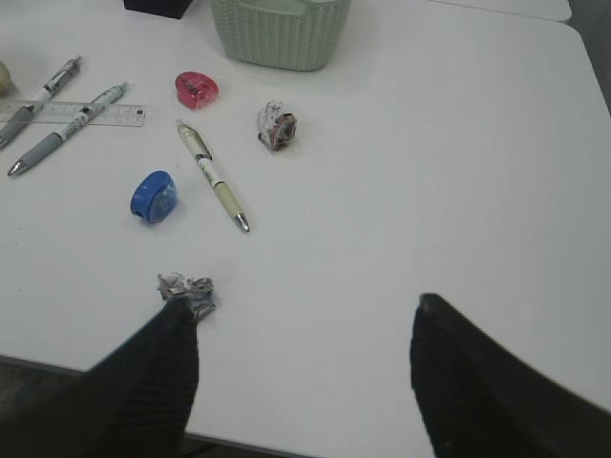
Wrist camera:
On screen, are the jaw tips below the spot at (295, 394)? No.
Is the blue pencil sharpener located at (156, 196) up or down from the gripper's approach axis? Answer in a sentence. In the gripper's own frame, the vertical direction toward the blue pencil sharpener located at (156, 196) is down.
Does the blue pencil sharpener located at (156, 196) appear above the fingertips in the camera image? Yes.
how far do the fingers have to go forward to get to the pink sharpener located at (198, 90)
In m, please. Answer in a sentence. Looking down the gripper's axis, the fingertips are behind the pink sharpener located at (198, 90) by 0.389 m.
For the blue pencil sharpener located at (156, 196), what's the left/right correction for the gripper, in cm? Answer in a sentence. The lateral shift required before the jaws line up with the blue pencil sharpener located at (156, 196) is 11.1 cm to the left.
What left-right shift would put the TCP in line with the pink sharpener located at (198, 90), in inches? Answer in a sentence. The left/right gap between the gripper fingers and the pink sharpener located at (198, 90) measures 3.9 in to the left.
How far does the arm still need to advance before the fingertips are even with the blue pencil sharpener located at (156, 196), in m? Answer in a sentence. The forward offset of the blue pencil sharpener located at (156, 196) from the gripper's fingertips along the gripper's pointing direction is 0.246 m.
